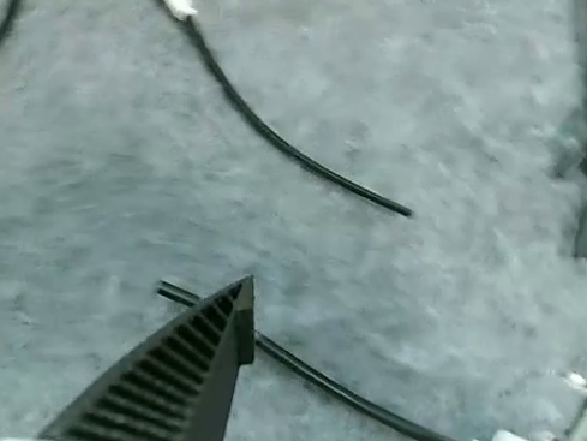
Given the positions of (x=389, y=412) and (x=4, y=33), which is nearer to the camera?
(x=389, y=412)

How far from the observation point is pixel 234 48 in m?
0.230

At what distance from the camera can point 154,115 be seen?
0.224m

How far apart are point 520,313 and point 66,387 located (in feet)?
0.574

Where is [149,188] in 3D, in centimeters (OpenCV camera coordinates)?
(-5.9, -1.3, 21.9)

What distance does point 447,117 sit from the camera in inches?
8.76

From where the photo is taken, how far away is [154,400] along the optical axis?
0.091 m

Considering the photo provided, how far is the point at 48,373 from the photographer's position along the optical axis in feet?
0.675

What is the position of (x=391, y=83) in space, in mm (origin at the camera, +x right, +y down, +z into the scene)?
(41, -57, 226)

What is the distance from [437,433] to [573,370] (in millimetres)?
56

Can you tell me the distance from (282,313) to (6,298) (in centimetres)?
10.9

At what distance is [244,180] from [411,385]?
0.102 meters

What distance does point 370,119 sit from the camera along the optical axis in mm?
223

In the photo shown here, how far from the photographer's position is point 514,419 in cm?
20.3

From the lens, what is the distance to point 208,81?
227 millimetres

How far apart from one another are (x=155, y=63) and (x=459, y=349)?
0.168 meters

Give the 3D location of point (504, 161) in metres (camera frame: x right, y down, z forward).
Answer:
(0.084, -0.023, 0.219)

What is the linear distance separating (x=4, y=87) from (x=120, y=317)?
111 millimetres

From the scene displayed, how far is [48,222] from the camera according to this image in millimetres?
217

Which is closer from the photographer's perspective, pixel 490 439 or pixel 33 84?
pixel 490 439
